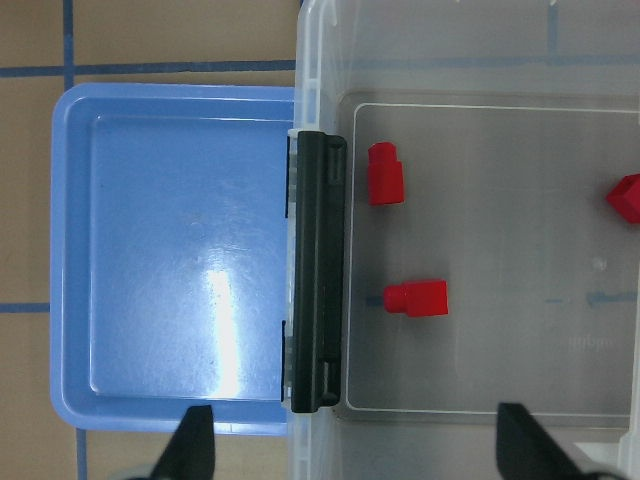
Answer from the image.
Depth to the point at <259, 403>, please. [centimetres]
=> 46.7 cm
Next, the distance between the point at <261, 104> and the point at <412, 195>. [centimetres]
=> 17.1 cm
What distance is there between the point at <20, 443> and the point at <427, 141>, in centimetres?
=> 51.8 cm
